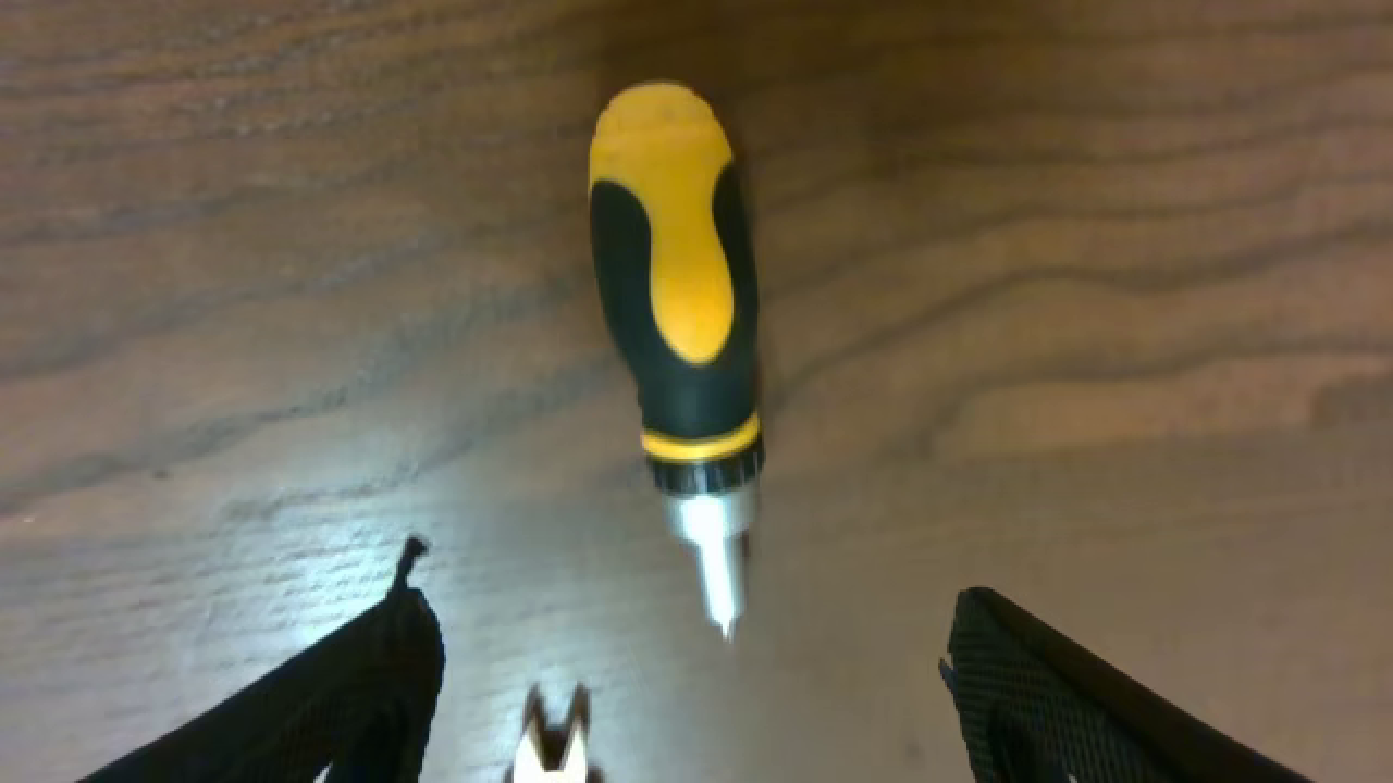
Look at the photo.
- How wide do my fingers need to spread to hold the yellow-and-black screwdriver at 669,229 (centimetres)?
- I'd say 2.3 cm.
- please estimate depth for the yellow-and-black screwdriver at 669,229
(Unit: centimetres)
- It's roughly 11.9 cm from the lens.
